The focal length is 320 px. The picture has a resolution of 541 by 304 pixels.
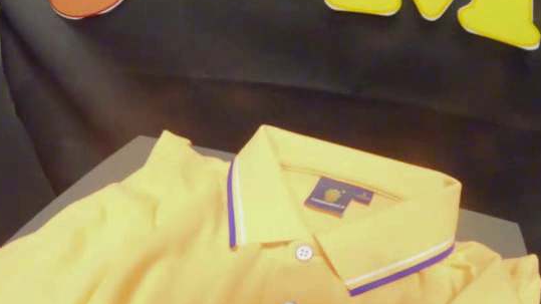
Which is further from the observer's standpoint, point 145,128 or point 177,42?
point 145,128

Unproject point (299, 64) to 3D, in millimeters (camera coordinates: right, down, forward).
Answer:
(51, -182, 561)

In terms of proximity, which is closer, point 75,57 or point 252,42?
point 252,42

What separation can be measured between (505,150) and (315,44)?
0.450 metres

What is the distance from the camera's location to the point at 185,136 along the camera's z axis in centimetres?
72.7

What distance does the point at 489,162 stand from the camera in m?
0.570

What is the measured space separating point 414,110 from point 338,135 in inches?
6.35

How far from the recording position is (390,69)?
520mm

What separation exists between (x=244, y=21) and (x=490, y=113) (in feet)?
1.599

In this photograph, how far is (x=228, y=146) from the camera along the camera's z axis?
28.27 inches

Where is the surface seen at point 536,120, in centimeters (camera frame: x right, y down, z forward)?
(52.7, -10.6, 47.9)

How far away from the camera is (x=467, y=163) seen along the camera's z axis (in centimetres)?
58.9

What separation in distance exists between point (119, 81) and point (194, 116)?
0.205 metres

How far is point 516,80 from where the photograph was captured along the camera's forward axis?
0.450 m

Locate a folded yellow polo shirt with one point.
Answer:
[219,293]

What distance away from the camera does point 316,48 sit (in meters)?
0.532

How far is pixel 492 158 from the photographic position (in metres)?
0.562

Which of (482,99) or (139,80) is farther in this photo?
(139,80)
